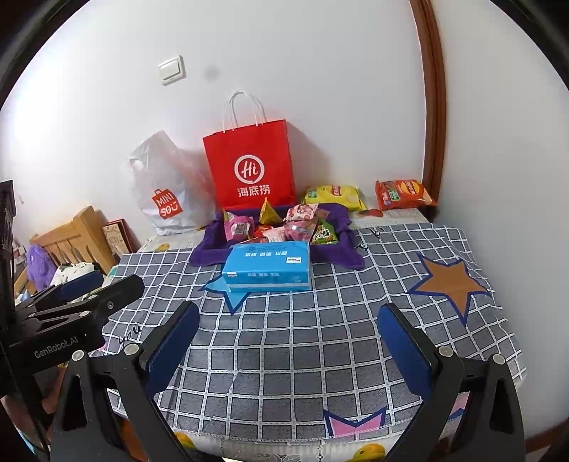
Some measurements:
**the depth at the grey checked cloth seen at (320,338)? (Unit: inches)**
I'd estimate 11.8in.

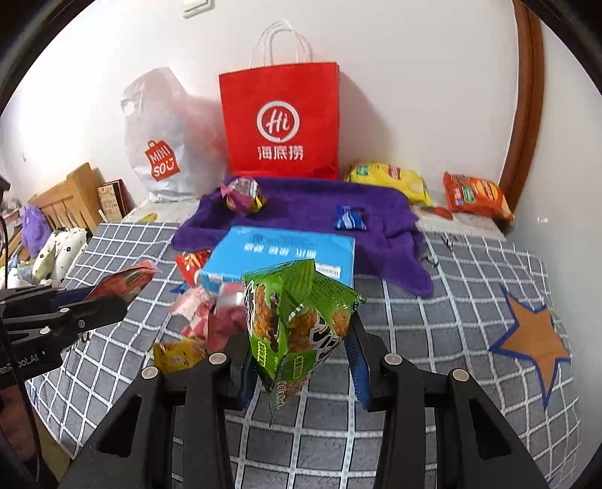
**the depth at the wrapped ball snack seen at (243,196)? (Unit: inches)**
I'd estimate 13.9in.

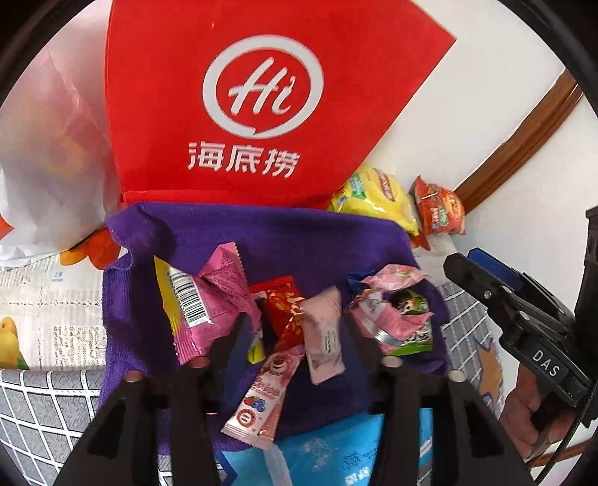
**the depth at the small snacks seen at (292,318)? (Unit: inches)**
I'd estimate 7.2in.

